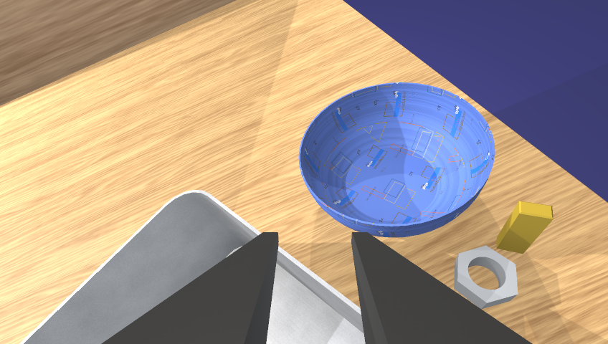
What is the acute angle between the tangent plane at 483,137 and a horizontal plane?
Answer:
85°
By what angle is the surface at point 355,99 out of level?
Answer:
86°
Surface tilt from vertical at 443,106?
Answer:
9°
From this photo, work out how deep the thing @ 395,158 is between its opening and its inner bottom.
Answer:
52 millimetres
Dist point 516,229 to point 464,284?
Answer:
46 millimetres
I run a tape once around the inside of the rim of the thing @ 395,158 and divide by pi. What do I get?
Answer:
135 millimetres
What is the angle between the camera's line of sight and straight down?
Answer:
40°
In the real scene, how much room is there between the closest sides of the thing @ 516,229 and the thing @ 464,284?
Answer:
10 millimetres
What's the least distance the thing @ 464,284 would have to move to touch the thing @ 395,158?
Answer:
21 millimetres
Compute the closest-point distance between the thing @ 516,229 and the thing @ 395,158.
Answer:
20 millimetres
